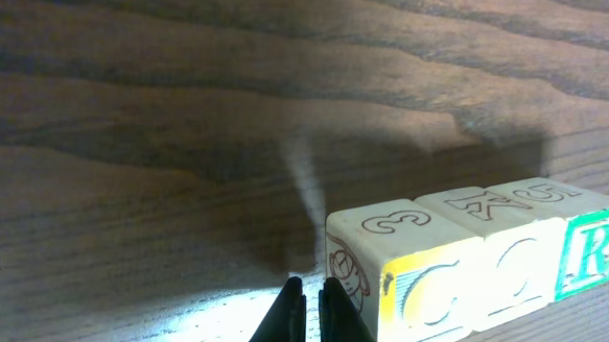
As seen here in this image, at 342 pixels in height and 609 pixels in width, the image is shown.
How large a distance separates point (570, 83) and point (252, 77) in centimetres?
11.8

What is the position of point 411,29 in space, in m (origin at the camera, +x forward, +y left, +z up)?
(0.095, -0.030, 0.040)

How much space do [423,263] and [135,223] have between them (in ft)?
0.226

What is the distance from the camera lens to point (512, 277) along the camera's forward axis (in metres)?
0.089

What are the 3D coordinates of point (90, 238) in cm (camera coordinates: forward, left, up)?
(7.9, 5.0, -1.6)

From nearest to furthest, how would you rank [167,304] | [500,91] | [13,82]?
[13,82], [167,304], [500,91]

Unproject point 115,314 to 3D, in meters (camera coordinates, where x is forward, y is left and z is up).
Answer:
(0.086, 0.048, -0.036)

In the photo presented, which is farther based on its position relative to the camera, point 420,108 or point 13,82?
point 420,108

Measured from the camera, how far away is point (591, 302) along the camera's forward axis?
0.167 meters

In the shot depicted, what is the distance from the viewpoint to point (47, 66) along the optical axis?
69 mm

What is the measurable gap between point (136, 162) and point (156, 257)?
2.5cm

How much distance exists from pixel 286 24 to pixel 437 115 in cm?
5.4

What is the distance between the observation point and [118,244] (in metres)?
0.082

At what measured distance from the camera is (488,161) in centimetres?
11.8

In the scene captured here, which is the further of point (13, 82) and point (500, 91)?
point (500, 91)

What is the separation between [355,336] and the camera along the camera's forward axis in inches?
2.43

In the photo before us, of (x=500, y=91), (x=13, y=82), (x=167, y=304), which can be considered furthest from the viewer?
(x=500, y=91)

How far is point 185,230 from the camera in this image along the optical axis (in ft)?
0.284

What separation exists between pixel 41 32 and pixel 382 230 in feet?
0.281

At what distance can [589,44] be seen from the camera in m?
0.121

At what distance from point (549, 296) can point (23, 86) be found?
0.143 meters

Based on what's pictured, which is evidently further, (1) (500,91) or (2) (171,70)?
(1) (500,91)

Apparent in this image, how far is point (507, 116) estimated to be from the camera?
0.116 metres
